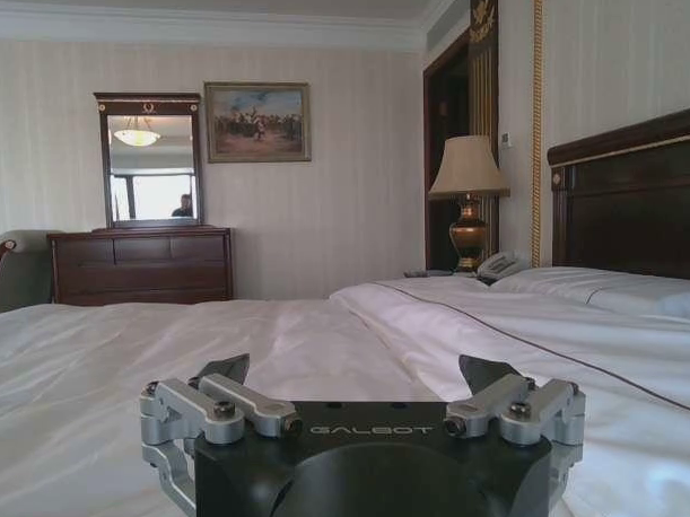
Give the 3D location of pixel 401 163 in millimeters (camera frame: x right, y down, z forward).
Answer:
(462, -785, 3660)

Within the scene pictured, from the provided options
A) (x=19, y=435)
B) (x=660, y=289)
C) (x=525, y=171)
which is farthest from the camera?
(x=525, y=171)

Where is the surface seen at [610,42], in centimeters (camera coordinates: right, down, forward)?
(100.8, -82.3, 169.9)

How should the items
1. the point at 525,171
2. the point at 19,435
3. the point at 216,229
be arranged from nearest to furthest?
the point at 19,435 < the point at 525,171 < the point at 216,229

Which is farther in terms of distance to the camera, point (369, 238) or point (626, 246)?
point (369, 238)

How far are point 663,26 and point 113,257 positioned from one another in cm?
300.8

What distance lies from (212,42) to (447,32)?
1.741m

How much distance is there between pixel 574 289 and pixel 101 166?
10.566ft

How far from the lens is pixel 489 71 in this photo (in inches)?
100.73

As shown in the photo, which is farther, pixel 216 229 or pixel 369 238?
pixel 369 238

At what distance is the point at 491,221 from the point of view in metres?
2.572

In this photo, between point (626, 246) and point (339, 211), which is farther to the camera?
point (339, 211)

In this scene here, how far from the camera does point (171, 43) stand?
327.1cm

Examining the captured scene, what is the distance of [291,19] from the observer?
338.8 centimetres

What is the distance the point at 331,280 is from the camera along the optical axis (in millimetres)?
3616

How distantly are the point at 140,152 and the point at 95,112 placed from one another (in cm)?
42.8

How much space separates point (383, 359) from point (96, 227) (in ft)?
10.184

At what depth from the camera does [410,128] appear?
3655 millimetres

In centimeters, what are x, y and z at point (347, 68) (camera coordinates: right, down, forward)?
(1.6, -151.8, 353.0)

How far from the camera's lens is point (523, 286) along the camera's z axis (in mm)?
1545

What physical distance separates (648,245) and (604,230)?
0.206 m

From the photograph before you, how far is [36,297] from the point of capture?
2899mm

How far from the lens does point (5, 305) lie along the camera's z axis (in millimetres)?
2595
